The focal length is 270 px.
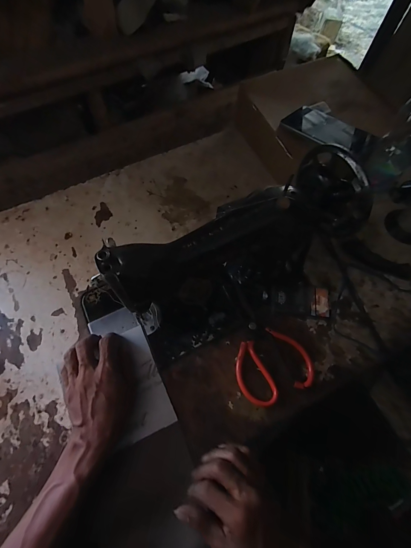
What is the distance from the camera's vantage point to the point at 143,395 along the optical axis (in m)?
0.413

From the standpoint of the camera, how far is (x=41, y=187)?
0.648 metres

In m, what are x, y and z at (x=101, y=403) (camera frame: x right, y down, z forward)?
(-0.137, 0.170, 0.360)

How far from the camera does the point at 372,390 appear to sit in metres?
0.515

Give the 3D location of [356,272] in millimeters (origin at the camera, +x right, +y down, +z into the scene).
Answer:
(269, -3, 489)

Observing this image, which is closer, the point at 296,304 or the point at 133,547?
the point at 133,547

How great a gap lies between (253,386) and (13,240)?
0.515 metres

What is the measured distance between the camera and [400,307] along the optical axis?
473 mm

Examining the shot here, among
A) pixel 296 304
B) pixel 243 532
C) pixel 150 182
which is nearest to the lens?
pixel 243 532

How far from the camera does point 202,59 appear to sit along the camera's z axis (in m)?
0.599

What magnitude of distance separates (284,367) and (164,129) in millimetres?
601

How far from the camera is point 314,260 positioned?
1.653ft

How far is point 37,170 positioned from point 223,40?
1.658 feet

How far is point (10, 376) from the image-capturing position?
425 millimetres

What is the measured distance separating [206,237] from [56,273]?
1.054ft

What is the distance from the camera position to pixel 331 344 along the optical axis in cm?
44.6

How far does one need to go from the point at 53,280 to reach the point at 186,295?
24.2cm

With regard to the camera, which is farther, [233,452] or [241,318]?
[241,318]

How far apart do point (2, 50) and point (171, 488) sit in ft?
2.695

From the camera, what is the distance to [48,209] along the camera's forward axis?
0.561 meters

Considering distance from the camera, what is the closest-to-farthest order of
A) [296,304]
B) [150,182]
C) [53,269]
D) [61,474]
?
1. [61,474]
2. [296,304]
3. [53,269]
4. [150,182]

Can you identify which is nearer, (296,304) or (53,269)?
(296,304)

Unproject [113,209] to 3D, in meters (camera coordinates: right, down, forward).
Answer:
(-0.189, -0.133, 0.563)
